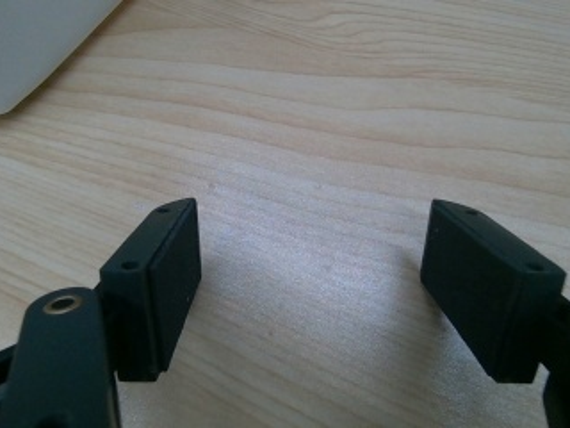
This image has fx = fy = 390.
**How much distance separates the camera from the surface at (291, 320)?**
0.101 m

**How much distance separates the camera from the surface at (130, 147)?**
0.128 m

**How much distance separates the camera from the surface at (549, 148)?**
0.128 m

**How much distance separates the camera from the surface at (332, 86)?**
0.142 m

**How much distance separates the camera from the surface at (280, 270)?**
0.108 m

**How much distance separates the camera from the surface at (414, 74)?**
0.145 m

